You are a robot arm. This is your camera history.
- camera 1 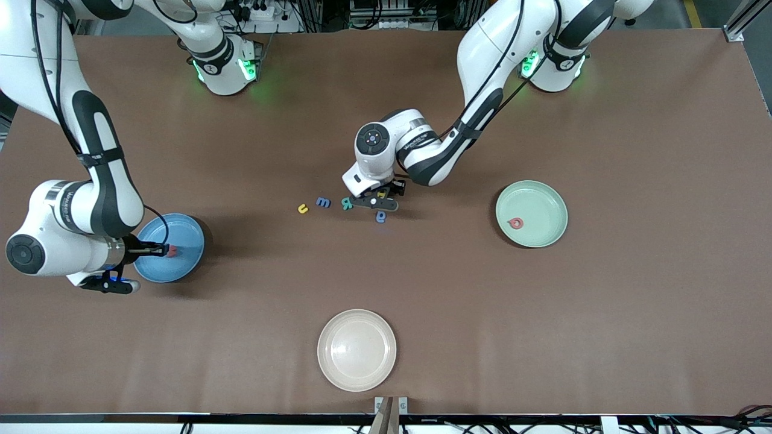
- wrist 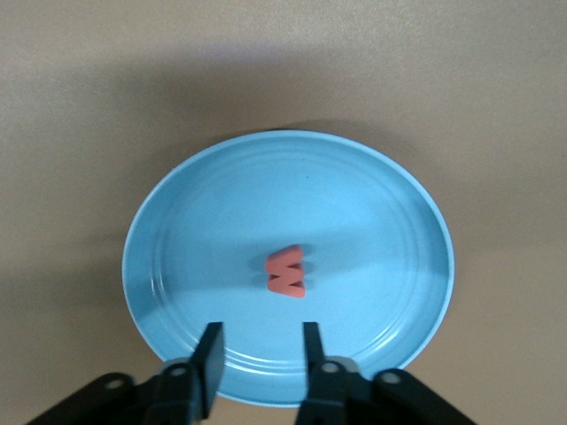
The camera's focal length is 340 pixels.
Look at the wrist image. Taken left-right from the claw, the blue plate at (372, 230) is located 6.5 centimeters right.
